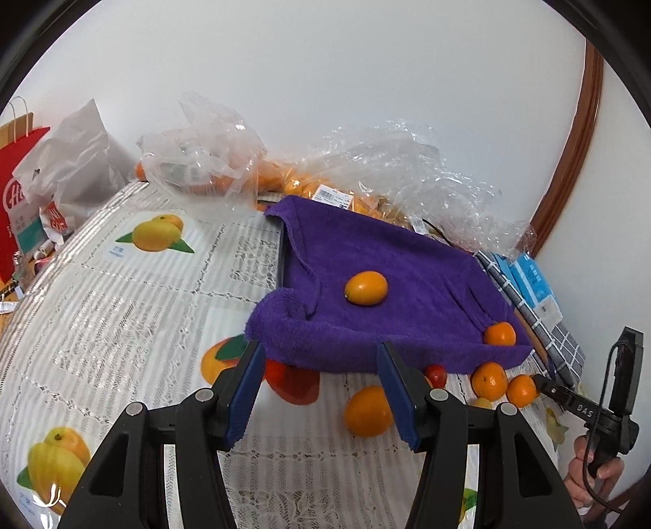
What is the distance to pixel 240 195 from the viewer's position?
24.9cm

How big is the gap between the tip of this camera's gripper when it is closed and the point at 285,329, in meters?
0.031

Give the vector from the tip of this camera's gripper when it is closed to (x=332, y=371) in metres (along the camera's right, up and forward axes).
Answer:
(0.008, -0.029, 0.041)

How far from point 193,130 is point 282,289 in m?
0.199

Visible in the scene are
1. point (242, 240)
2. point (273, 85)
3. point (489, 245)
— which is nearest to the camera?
point (242, 240)

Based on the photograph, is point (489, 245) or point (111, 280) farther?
point (489, 245)

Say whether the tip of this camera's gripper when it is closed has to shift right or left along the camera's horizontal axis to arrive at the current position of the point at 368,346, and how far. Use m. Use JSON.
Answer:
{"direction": "right", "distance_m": 0.032}

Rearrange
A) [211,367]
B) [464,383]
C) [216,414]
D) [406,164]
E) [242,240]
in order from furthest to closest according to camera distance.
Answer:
[406,164], [242,240], [464,383], [211,367], [216,414]

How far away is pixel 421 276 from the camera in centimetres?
31.7

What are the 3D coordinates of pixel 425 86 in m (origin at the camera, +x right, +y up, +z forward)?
(0.201, 0.379, 0.342)

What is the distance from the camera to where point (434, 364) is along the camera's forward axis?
18.8 cm

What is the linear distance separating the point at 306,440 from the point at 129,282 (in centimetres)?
18.3

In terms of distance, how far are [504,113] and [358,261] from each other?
0.532 m

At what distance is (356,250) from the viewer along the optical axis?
313 millimetres

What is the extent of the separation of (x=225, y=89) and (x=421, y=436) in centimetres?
50.8

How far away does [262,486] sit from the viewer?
3.98 inches

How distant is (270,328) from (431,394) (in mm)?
106

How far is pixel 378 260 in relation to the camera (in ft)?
1.035

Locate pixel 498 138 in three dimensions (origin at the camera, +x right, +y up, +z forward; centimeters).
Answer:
(41.7, 33.9, 40.4)

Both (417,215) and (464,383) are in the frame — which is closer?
(464,383)

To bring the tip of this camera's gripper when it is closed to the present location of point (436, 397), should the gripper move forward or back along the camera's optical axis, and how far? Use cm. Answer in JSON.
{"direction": "back", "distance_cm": 5.8}

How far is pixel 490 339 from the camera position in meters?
0.240

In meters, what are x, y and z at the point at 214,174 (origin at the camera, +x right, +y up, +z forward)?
(-0.113, 0.114, 0.231)

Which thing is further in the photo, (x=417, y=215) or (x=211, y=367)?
(x=417, y=215)

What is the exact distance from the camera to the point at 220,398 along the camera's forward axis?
0.073m

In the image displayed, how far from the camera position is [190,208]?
0.266 meters

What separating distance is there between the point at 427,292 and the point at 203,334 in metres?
0.255
